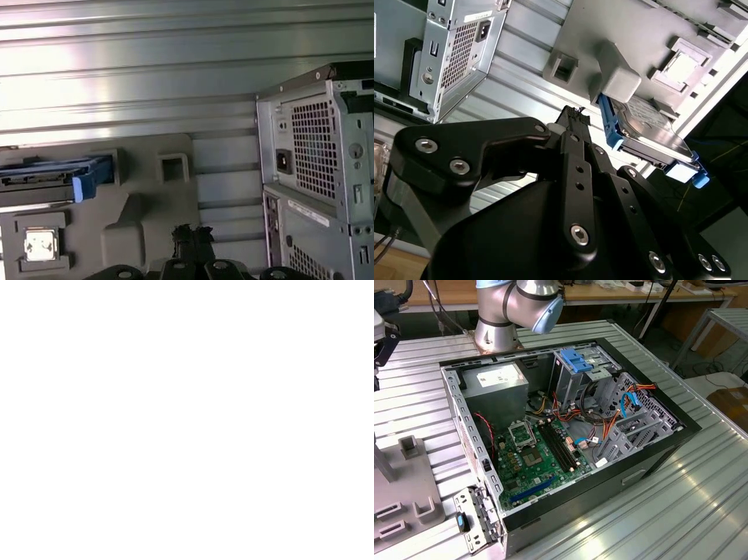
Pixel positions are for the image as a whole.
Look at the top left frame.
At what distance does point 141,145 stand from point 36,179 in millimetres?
163

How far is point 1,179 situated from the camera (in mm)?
211

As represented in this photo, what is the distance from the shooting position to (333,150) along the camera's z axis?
234 mm

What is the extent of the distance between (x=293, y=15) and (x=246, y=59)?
77 mm

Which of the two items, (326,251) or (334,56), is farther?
(334,56)

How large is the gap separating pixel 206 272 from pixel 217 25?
12.48 inches

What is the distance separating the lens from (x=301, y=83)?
258 mm

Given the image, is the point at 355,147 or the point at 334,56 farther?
the point at 334,56

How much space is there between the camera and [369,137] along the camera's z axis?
0.705ft

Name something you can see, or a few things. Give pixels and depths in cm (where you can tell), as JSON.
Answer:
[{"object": "plate", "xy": [143, 204]}, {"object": "disk", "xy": [26, 186], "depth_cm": 21.2}]

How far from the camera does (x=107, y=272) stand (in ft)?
0.356

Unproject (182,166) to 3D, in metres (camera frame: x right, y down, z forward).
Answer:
(-0.006, 0.028, 0.355)

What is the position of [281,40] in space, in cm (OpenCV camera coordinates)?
(10.9, -11.5, 38.3)

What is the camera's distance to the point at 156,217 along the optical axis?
0.371 m

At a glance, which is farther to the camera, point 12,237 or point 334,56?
point 334,56

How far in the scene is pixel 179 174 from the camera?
357mm

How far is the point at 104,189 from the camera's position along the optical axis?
1.192ft
